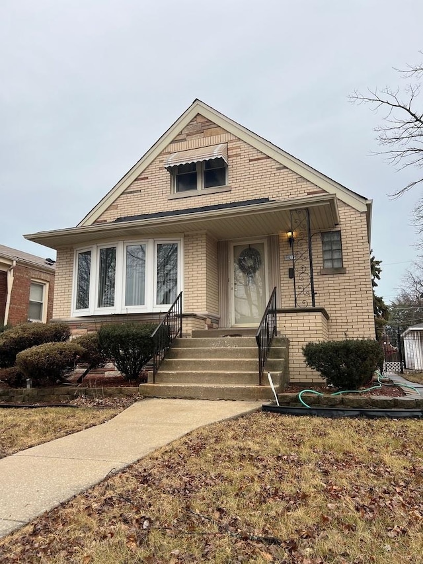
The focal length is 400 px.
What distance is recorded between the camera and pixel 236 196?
35.5 feet

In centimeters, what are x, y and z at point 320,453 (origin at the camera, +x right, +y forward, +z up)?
(105, 383, -166)

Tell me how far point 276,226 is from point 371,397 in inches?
191

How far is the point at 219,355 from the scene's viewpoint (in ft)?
24.8

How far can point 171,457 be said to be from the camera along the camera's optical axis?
12.4ft

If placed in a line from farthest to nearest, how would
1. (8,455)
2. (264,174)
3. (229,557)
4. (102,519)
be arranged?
(264,174) > (8,455) > (102,519) > (229,557)

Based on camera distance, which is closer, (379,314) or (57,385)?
(57,385)

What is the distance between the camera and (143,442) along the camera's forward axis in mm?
4277

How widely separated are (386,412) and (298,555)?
379cm

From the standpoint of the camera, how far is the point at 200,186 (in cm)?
1140

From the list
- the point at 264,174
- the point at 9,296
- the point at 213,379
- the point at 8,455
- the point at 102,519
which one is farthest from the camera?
the point at 9,296

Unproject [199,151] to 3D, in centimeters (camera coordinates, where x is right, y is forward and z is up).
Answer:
(-36, 1158, 383)

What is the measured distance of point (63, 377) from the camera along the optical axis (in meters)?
8.08

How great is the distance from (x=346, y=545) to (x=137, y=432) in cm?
300

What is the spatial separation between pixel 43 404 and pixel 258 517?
5495mm

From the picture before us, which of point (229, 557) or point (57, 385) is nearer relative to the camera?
point (229, 557)

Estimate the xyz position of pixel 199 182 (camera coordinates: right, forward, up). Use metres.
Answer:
(-0.33, 11.42, 2.86)

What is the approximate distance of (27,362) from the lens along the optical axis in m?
7.26

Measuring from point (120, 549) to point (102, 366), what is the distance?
6447mm

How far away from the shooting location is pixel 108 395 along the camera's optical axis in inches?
276

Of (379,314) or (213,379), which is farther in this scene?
(379,314)

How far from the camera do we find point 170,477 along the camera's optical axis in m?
3.25

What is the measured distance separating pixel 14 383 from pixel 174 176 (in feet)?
22.9
